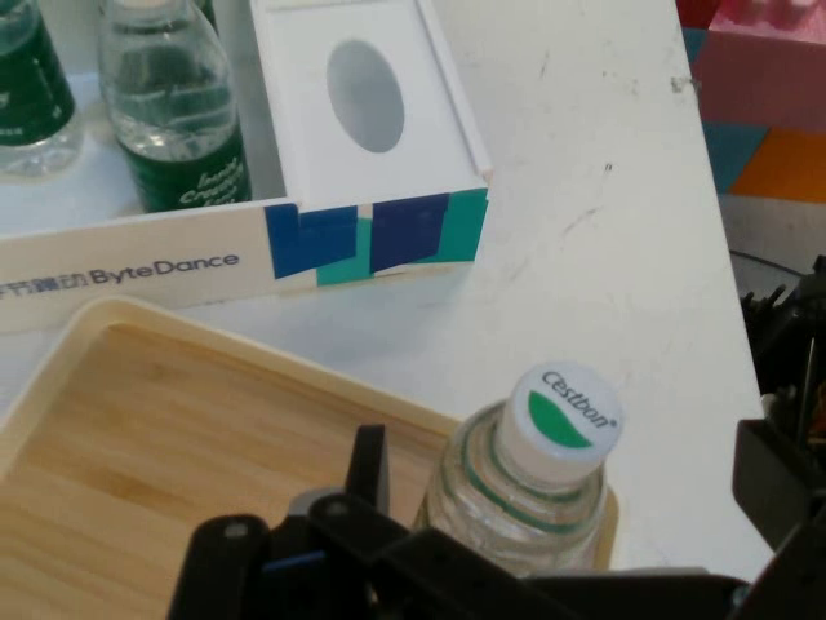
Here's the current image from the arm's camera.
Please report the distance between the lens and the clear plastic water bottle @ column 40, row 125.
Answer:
44.6 centimetres
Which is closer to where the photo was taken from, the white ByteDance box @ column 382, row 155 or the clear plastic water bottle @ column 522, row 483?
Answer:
the clear plastic water bottle
